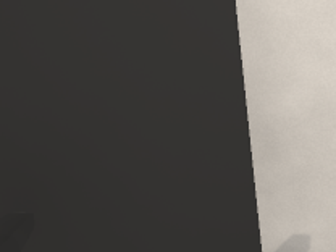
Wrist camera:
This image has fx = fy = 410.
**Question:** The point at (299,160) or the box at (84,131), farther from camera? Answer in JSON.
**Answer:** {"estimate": "point at (299,160)"}

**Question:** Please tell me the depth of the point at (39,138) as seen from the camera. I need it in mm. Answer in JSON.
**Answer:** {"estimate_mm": 130}

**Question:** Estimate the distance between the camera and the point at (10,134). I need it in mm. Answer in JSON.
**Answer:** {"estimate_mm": 130}

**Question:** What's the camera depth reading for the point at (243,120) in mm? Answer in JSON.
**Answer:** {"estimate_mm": 122}

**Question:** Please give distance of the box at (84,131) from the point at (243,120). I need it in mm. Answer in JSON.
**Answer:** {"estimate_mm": 47}

